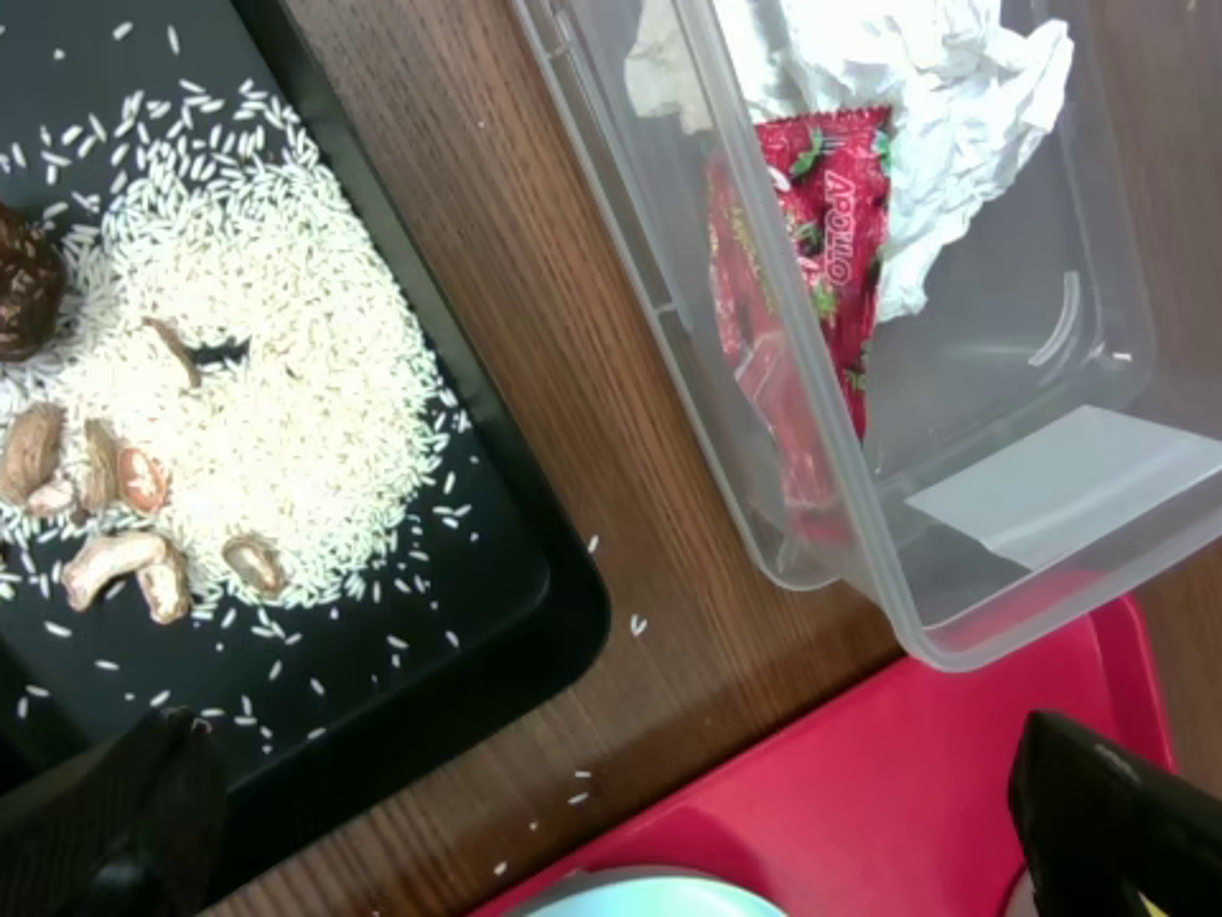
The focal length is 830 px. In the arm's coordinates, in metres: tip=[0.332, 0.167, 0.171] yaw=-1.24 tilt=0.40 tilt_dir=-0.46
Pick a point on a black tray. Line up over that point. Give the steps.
Black tray: at (408, 711)
Spot straight below the gripper: (451, 466)
Offset right in the picture ≈ -0.017 m
Offset up in the picture ≈ -0.082 m
Picture right, in the arm's axes = (cos(yaw), sin(yaw)) = (cos(-1.24), sin(-1.24)) = (0.325, -0.946)
Picture up, in the arm's axes = (-sin(yaw), cos(yaw)) = (0.946, 0.325)
Move = offset right × picture right + offset up × picture up = -0.017 × (0.325, -0.946) + (-0.082) × (0.946, 0.325) = (-0.083, -0.011) m
Goal = tip + move = (0.332, 0.167) + (-0.083, -0.011) = (0.249, 0.156) m
Length of the move = √((-0.083)² + (-0.011)²) = 0.084 m
Lined up already (within 0.02 m)? 0.084 ≥ 0.02, so no
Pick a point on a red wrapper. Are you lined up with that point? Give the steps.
Red wrapper: at (823, 149)
Spot straight below the gripper: (451, 466)
Offset right in the picture ≈ 0.110 m
Offset up in the picture ≈ 0.100 m
Picture right, in the arm's axes = (cos(yaw), sin(yaw)) = (cos(-1.24), sin(-1.24)) = (0.325, -0.946)
Picture up, in the arm's axes = (-sin(yaw), cos(yaw)) = (0.946, 0.325)
Move = offset right × picture right + offset up × picture up = 0.110 × (0.325, -0.946) + 0.100 × (0.946, 0.325) = (0.130, -0.072) m
Goal = tip + move = (0.332, 0.167) + (0.130, -0.072) = (0.462, 0.095) m
Length of the move = √(0.130² + (-0.072)²) = 0.149 m
Lined up (within 0.02 m)? 0.149 ≥ 0.02, so no
